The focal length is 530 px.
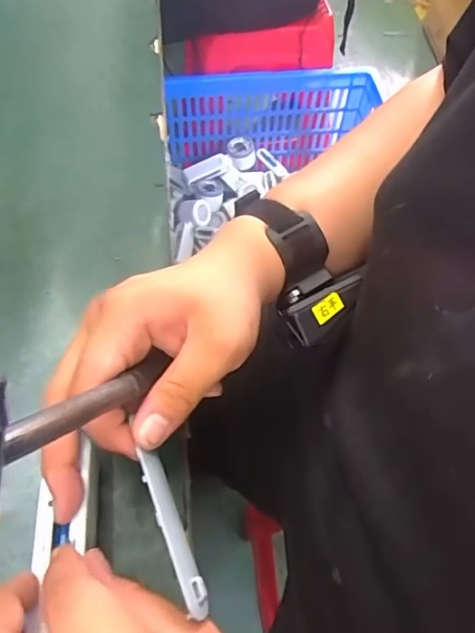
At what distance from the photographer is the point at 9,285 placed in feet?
1.243

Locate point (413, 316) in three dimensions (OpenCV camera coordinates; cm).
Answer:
(8.7, -0.2, 25.9)

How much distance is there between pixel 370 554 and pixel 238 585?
0.729 m

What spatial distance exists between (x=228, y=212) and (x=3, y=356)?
82.6 centimetres

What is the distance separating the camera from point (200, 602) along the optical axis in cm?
24.7

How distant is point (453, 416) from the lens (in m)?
0.227

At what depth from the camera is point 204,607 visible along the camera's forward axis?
0.247 meters

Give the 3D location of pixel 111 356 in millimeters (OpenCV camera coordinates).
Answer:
(-61, 17, 264)

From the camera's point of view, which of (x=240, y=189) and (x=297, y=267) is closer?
(x=297, y=267)

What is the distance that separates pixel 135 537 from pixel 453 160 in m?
0.262

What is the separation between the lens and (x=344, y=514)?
0.326 metres

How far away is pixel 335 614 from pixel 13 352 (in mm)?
256

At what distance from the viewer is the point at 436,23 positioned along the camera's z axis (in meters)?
1.623

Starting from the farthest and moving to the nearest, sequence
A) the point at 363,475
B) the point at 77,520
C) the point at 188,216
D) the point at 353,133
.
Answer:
the point at 188,216
the point at 353,133
the point at 363,475
the point at 77,520

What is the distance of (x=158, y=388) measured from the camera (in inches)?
10.95

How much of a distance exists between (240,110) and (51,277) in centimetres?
81.7

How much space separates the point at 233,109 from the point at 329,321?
84.6cm

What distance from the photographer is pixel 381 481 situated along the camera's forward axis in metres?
0.282

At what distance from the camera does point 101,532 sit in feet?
1.037

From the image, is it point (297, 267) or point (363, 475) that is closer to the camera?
point (363, 475)

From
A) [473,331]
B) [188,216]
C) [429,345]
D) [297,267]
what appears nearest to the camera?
[473,331]

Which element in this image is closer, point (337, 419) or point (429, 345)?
point (429, 345)

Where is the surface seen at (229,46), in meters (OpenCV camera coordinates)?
(-0.014, -0.556, 1.008)
